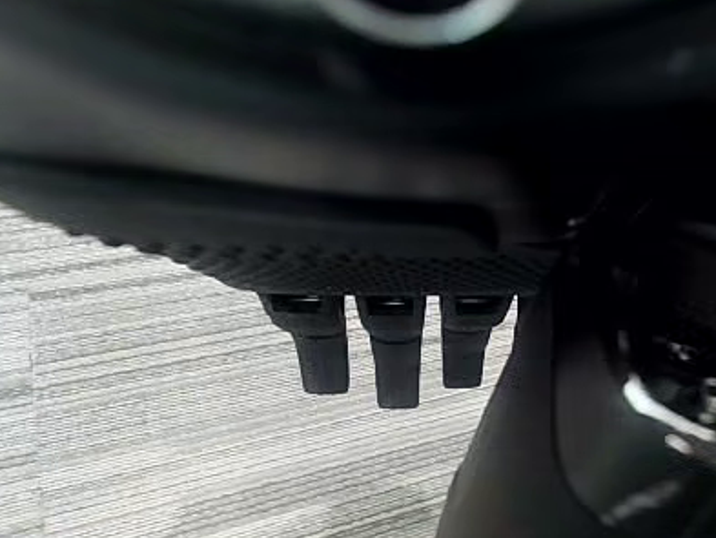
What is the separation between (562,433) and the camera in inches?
2.20

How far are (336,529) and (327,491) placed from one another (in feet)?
0.12

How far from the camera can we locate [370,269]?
0.242ft

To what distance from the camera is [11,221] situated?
0.61 meters

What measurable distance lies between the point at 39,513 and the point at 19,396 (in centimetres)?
10.6

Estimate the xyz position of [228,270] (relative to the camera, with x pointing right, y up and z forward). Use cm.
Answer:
(-1.7, -0.1, 7.8)

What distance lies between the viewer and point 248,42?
50 millimetres

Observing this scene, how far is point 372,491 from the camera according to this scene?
0.52 metres

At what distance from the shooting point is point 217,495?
515mm

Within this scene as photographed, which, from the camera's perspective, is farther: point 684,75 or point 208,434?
point 208,434

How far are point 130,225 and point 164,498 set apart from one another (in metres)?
0.52

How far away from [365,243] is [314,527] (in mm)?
505

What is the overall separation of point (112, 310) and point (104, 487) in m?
0.17

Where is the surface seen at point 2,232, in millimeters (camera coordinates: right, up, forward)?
(-333, 29, 611)

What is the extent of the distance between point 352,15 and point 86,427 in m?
0.57

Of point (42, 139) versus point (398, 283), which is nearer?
point (42, 139)

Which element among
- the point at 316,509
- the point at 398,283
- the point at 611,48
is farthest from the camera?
the point at 316,509

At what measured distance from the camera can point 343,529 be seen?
502 millimetres

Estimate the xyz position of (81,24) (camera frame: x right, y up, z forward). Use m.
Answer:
(-0.021, 0.018, 0.050)

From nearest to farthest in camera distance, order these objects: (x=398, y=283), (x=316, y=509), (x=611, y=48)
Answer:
(x=611, y=48) → (x=398, y=283) → (x=316, y=509)

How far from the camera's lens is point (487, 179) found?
0.06 metres

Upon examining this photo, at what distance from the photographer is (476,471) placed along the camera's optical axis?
0.07 metres

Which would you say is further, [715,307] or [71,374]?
[71,374]
